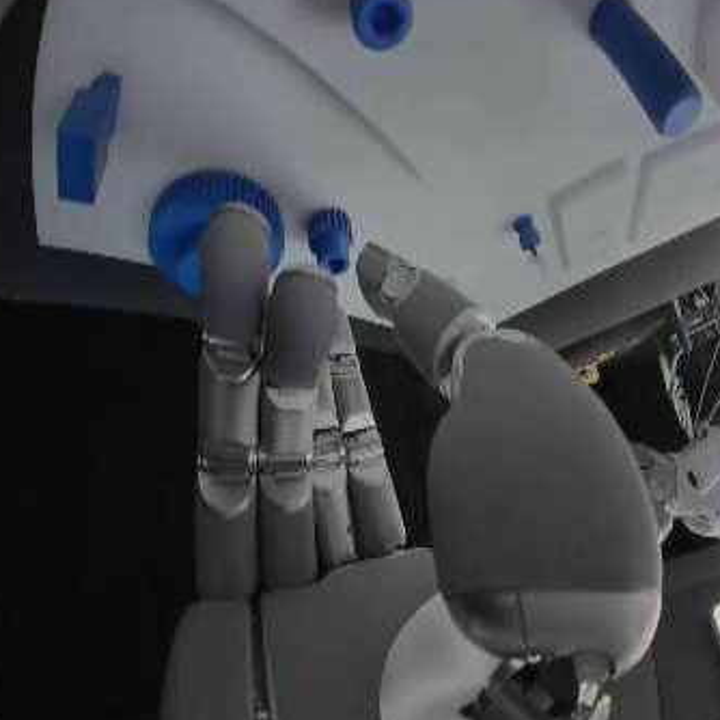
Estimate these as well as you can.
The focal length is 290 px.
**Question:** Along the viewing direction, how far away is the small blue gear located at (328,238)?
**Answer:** Somewhere near 0.125 m.

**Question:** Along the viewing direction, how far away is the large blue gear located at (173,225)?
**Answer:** Somewhere near 0.100 m.

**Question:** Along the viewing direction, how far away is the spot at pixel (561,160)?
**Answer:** Somewhere near 0.112 m.

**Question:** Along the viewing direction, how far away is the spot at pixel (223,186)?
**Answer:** Somewhere near 0.098 m.

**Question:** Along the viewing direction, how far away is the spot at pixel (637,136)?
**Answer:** Somewhere near 0.090 m.

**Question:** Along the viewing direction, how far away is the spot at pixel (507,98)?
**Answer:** Somewhere near 0.082 m.

